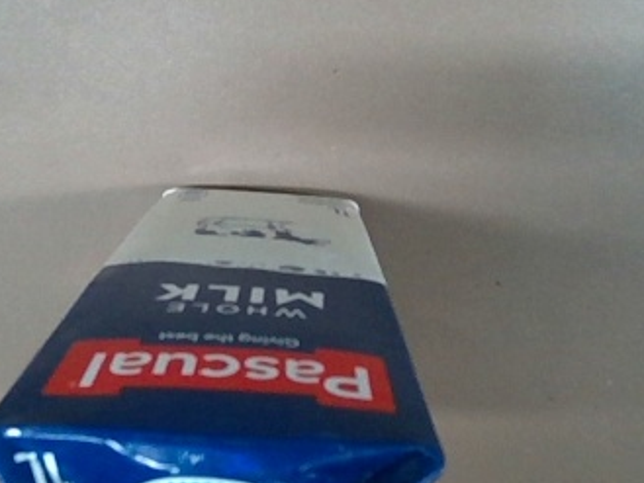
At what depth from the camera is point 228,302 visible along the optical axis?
0.157 meters

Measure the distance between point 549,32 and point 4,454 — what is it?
25.7 centimetres

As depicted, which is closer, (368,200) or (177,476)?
(177,476)

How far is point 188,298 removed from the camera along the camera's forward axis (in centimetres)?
15.7

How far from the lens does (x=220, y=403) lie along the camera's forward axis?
0.118 metres

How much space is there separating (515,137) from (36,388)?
23.3cm

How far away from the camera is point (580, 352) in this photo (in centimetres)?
32.8

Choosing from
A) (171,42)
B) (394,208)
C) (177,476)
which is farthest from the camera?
(394,208)

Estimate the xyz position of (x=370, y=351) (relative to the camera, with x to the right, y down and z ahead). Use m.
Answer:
(0.009, 0.020, 0.142)

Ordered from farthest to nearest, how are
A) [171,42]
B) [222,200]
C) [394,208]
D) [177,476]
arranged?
[394,208], [171,42], [222,200], [177,476]

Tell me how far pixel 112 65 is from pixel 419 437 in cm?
22.1

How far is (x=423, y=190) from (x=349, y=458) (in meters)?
0.208

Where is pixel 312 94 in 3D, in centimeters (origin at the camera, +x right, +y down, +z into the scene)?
(-0.4, -5.7, 29.7)

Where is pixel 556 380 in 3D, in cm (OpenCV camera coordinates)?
(10.0, 5.9, 33.1)

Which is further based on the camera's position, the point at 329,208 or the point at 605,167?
the point at 605,167

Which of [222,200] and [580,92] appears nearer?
[222,200]

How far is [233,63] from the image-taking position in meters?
0.292

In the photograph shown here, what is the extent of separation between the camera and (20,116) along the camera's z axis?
0.292 m

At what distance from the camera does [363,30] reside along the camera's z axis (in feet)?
0.958

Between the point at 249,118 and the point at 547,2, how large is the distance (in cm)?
12.2

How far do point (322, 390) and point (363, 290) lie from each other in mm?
51

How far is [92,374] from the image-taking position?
4.82 inches

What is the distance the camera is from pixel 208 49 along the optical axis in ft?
0.953
